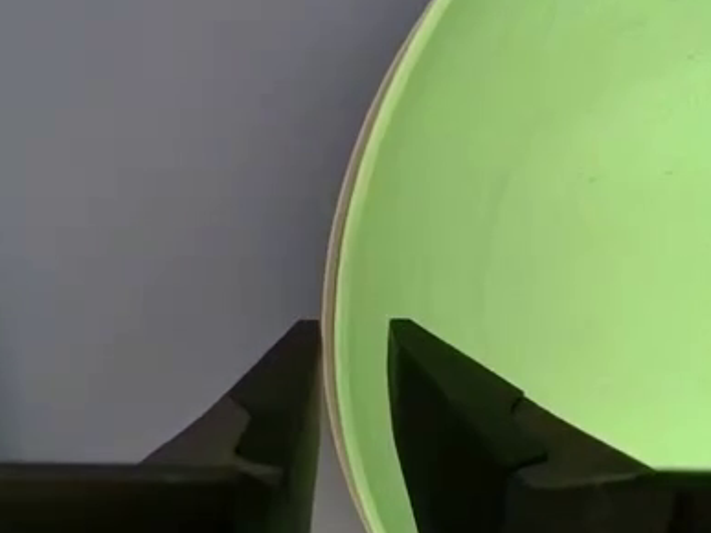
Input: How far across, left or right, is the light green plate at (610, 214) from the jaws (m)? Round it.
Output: Maybe 0.07 m right.
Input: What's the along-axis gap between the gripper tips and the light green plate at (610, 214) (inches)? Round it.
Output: 2 in more.
